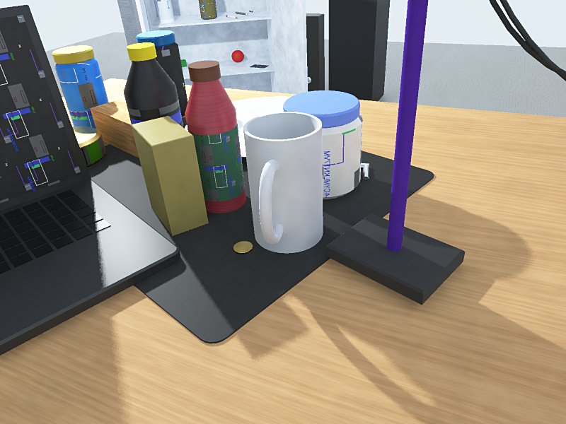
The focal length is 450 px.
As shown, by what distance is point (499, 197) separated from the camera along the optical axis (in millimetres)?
485

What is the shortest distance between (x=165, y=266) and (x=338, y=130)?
0.710 feet

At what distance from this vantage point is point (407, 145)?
0.334m

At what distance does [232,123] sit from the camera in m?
0.445

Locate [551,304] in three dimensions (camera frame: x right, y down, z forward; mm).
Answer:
(210, 72, 348)

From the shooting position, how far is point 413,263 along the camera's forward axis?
0.372m

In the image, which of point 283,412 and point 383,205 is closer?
point 283,412

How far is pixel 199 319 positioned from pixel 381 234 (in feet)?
0.590

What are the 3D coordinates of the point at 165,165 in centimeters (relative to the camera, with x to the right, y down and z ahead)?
(-11.0, -4.3, 41.4)

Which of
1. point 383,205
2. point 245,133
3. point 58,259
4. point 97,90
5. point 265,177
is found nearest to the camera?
point 265,177

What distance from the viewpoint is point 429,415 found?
27.5 cm

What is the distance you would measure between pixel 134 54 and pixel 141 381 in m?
0.346

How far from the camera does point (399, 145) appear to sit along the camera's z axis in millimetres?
336

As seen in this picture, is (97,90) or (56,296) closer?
(56,296)

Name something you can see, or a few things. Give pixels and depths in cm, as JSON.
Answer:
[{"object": "jar", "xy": [80, 83], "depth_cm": 65.3}, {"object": "bottle", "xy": [215, 138], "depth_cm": 44.0}, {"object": "mug", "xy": [289, 179], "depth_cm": 37.7}, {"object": "coin", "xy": [243, 247], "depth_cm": 42.6}]

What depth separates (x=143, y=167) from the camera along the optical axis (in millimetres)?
467

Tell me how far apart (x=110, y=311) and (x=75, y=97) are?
423 millimetres

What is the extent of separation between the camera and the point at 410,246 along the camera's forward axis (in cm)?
39.2
